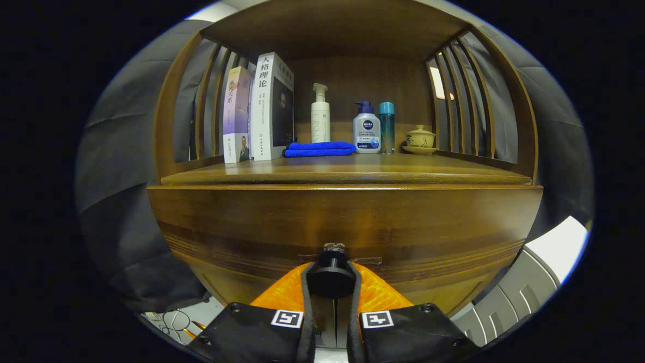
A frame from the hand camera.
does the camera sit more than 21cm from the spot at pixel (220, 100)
Yes.

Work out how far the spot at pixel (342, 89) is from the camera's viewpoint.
~44.2cm.

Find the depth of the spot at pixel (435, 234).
~13.7cm.

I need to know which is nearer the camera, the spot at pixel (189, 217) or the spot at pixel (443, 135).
The spot at pixel (189, 217).

